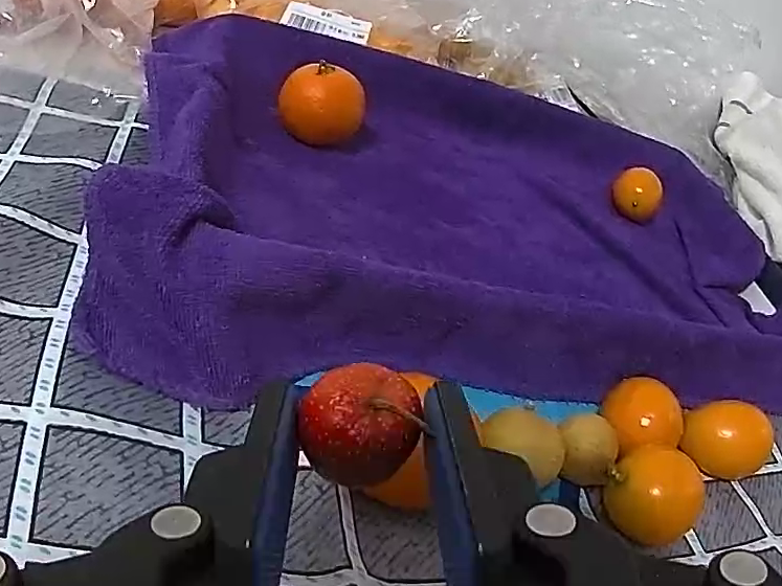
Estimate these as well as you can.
In a pixel editor, which arrow, left or right, would you hold to drag a marker placed on the small oval fruit @ (727,436) over to the red apple?
(A) right
(B) left
Answer:
B
To help a person at the camera spot the small oval fruit @ (727,436), should I tell them it's left or right of the red apple?
(A) left
(B) right
Answer:
B
Would the small oval fruit @ (727,436) need a longer hook than the red apple to pull it in to the camera?
(A) yes
(B) no
Answer:
A
Switching sharp focus from the small oval fruit @ (727,436) to the red apple, should the focus distance move farther or nearer?
(A) farther
(B) nearer
Answer:
B
